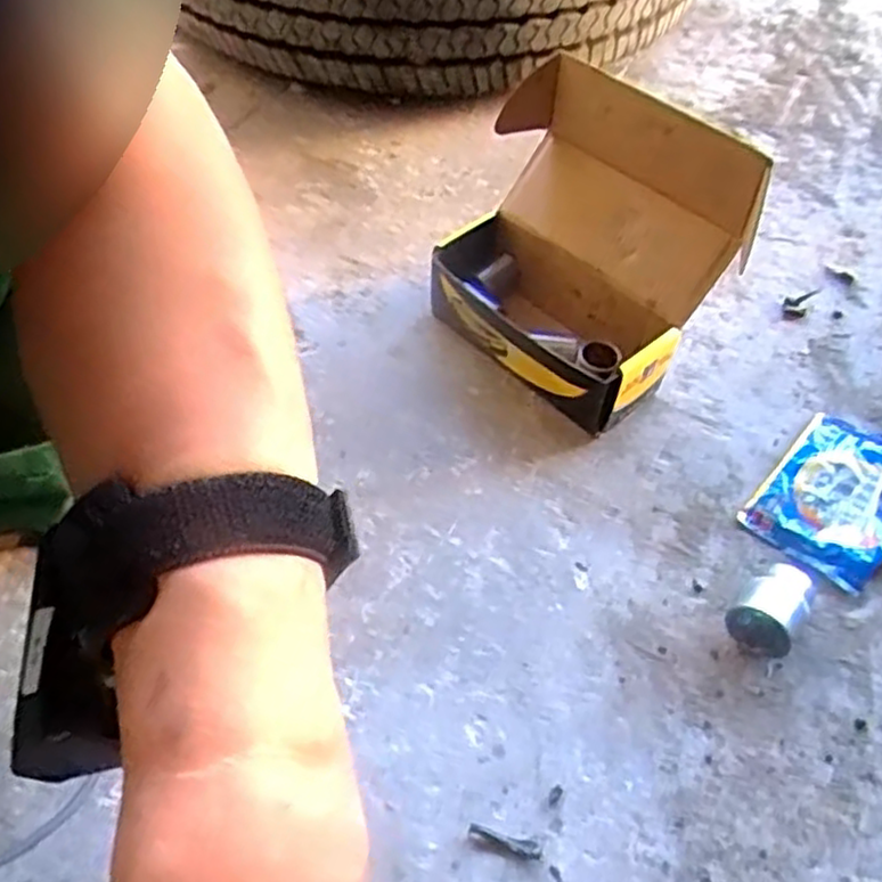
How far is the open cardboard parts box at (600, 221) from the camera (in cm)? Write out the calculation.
Endpoints: (670, 103), (530, 388)
Physical size ≈ 22.6 cm
Size in pixels = √((670 - 530)² + (388 - 103)²) = 318 px
Focal length ≈ 810 px
Depth = focal length · physical size / size in pixels = 810 · 22.6 / 318 = 57.6 cm
